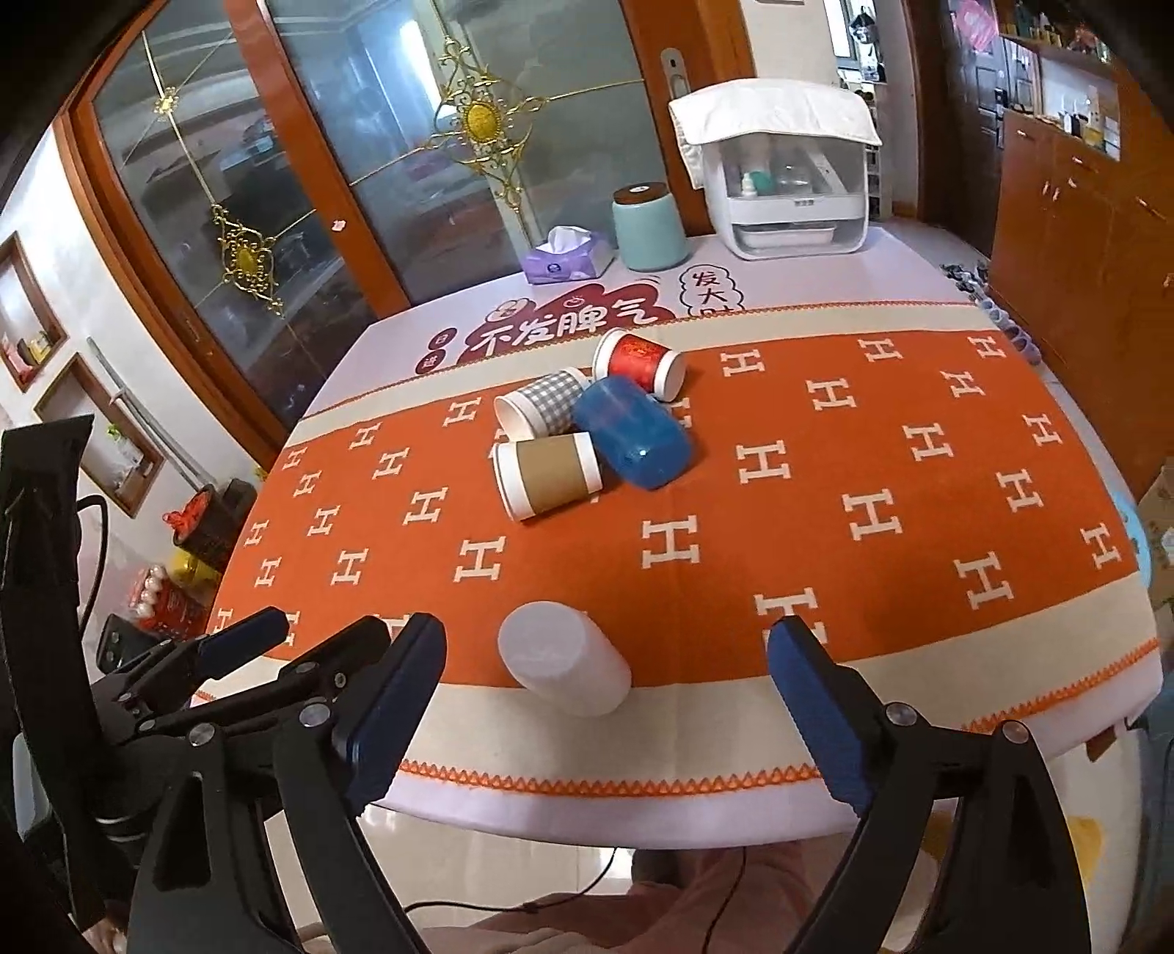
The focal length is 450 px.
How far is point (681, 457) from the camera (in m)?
0.386
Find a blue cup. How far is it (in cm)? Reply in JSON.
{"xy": [632, 433], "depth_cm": 37.8}
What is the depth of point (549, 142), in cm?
64.1
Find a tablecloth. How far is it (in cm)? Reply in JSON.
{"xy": [807, 528], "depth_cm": 34.3}
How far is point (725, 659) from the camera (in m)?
0.300
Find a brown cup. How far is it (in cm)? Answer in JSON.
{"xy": [547, 476], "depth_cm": 37.8}
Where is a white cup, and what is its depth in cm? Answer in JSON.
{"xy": [564, 658], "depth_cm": 23.5}
